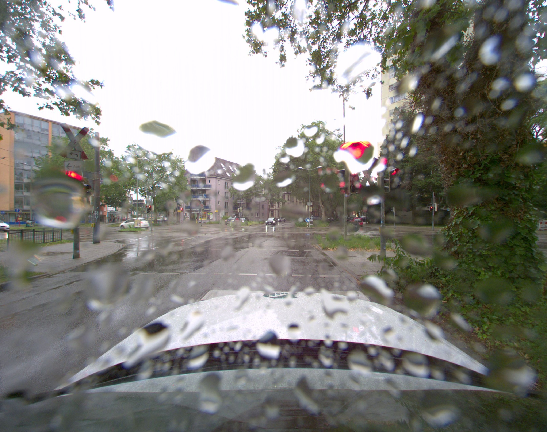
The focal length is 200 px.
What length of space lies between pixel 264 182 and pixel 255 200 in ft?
24.0

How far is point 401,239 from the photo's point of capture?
6697mm

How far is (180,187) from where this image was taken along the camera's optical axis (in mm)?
37273

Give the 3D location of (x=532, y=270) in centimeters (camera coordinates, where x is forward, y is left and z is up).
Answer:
(591, -737, -158)

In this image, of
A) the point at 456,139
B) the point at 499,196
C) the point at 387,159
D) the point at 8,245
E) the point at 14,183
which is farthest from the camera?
the point at 14,183

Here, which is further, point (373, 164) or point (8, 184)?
point (8, 184)

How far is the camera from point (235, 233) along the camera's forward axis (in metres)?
30.1

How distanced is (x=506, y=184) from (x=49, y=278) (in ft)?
119

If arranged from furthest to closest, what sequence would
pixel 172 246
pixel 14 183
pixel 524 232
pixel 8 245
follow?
pixel 14 183
pixel 524 232
pixel 8 245
pixel 172 246

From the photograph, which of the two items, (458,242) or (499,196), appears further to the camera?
(499,196)

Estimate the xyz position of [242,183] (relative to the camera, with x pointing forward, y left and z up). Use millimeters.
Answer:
(62127, 10620, 9454)

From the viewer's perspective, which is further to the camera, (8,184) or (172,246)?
(8,184)

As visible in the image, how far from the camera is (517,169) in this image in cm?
2275

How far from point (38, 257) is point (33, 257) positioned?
354 millimetres

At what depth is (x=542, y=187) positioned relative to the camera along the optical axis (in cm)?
2411

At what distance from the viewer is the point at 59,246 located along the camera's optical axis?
1147 centimetres

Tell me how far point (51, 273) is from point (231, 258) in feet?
15.9

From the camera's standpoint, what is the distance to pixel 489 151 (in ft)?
75.1

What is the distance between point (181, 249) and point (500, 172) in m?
33.4

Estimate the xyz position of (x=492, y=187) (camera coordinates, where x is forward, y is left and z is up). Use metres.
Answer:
(23.91, -25.15, 3.12)

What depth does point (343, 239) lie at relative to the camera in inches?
451

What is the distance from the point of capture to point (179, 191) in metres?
41.8

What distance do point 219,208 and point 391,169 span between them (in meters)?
51.6
